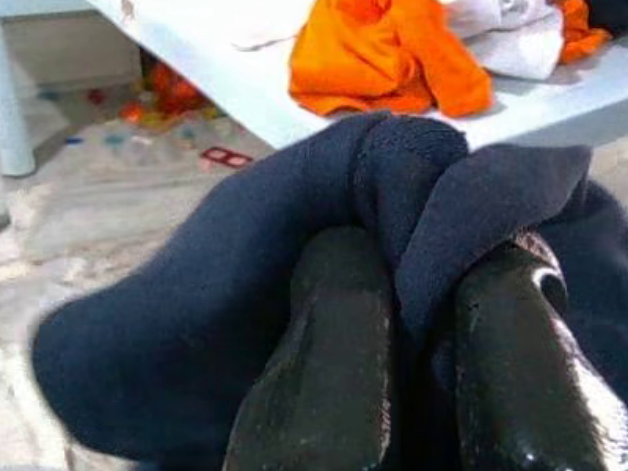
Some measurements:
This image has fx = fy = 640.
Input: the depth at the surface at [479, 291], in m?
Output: 0.071 m
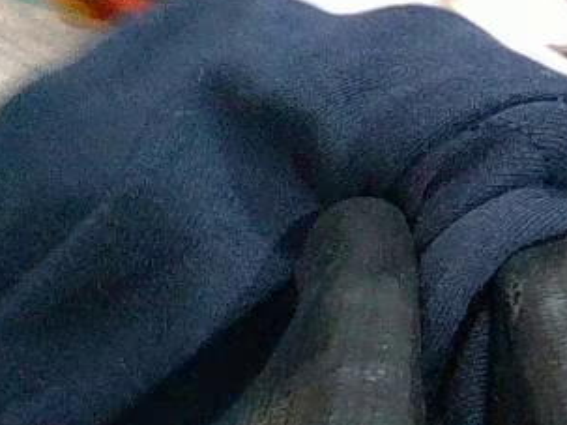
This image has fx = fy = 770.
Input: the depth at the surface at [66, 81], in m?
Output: 0.138 m
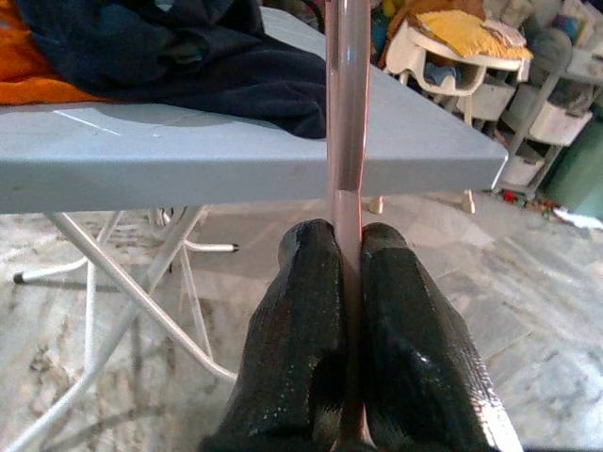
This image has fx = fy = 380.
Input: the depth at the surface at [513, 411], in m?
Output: 0.955 m
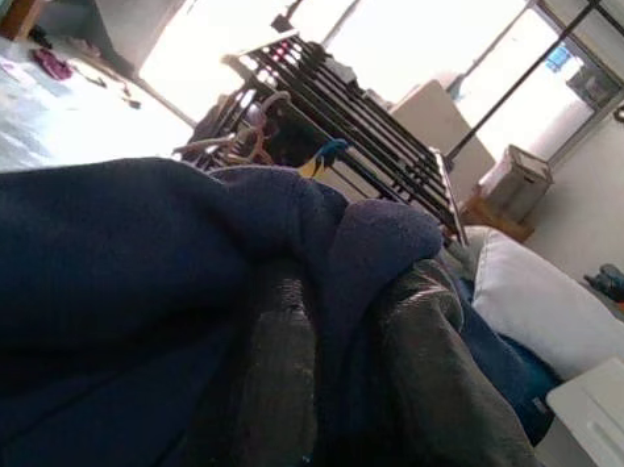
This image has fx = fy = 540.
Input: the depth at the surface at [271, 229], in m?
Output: 0.088 m
